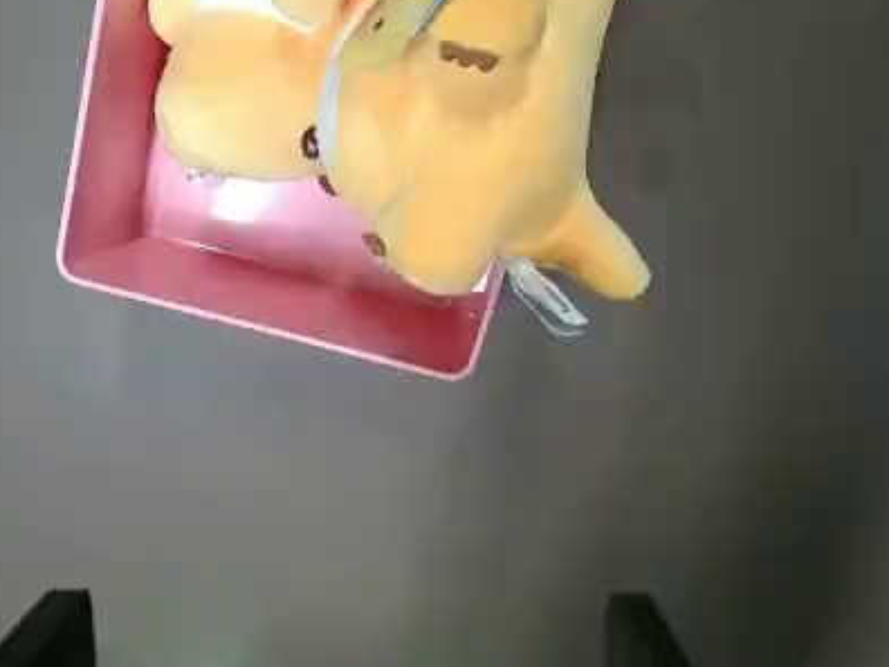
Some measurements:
the box seen at (270, 302) along-axis distance ahead of gripper	15 inches.
Wrist camera up/down from the tool axis toward the box seen at (270, 302)	Up.
the box seen at (270, 302) left or right of hand	Left.
